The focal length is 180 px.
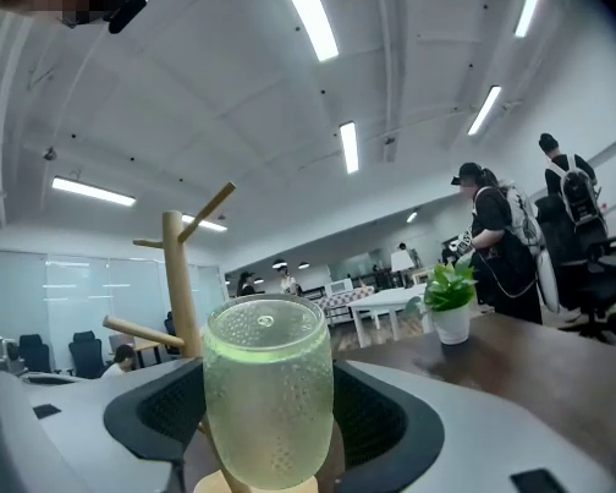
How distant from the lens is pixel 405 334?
2358 millimetres

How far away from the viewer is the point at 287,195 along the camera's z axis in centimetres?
478.7

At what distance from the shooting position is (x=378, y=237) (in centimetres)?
579.8

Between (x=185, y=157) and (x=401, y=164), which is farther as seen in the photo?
(x=401, y=164)

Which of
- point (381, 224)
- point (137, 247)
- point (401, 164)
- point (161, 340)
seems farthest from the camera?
point (381, 224)

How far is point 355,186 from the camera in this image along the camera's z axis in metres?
4.432

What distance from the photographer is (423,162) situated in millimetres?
4046

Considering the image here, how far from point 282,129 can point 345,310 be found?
168.08 inches

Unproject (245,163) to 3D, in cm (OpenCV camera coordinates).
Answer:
(-119.4, -168.5, 342.2)

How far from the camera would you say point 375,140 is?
3.565 m

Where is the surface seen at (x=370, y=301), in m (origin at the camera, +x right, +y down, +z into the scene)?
(0.597, 0.498, 1.671)

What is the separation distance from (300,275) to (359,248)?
219.6 cm

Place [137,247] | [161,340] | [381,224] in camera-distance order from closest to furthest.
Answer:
[161,340], [137,247], [381,224]

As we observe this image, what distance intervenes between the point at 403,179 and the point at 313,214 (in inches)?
90.54

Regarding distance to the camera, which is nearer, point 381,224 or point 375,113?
point 375,113

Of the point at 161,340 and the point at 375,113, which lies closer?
the point at 161,340

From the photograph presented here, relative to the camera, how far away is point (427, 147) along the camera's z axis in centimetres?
384.1

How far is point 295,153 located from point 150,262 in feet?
12.297

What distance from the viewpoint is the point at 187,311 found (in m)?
0.127

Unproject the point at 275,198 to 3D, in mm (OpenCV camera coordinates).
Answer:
(-838, -1286, 4862)

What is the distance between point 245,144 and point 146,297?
136.17 inches

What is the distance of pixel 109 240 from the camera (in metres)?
2.247

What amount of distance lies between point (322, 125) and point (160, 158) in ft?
9.411
